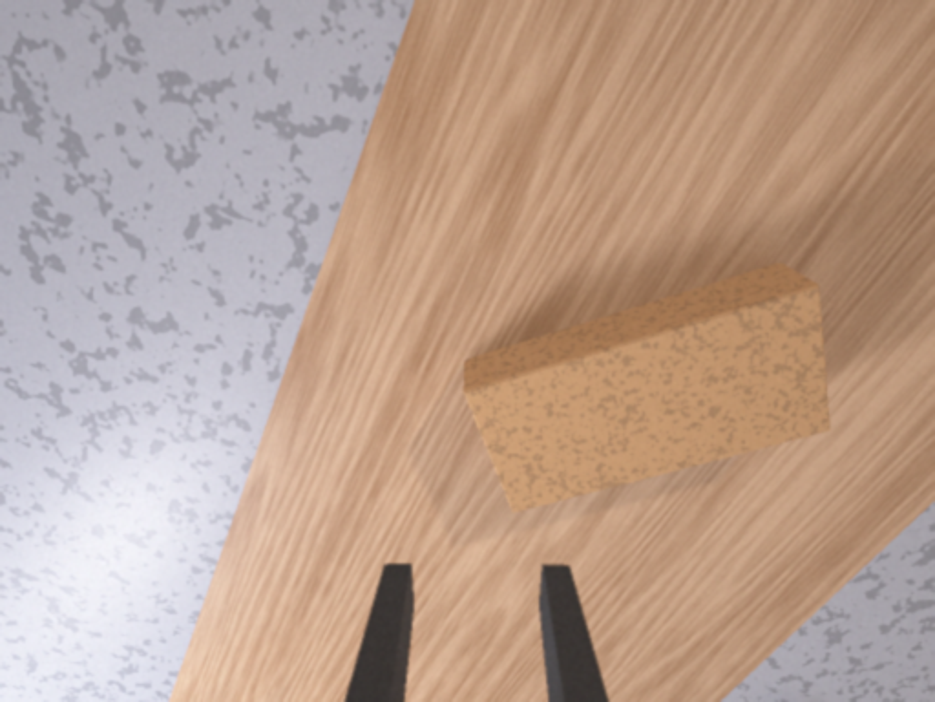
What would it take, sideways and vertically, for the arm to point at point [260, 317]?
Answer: Getting the TCP in line with point [260, 317] takes 8.3 cm to the left and 0.9 cm up.
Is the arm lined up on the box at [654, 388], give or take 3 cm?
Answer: no
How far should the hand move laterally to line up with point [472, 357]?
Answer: The off-center distance of point [472, 357] from the gripper centerline is 0.2 cm to the left.
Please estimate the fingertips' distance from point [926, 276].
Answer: The distance from the fingertips to point [926, 276] is 19.9 cm.
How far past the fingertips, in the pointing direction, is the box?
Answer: The gripper's remaining advance to be level with the box is 8.6 cm.
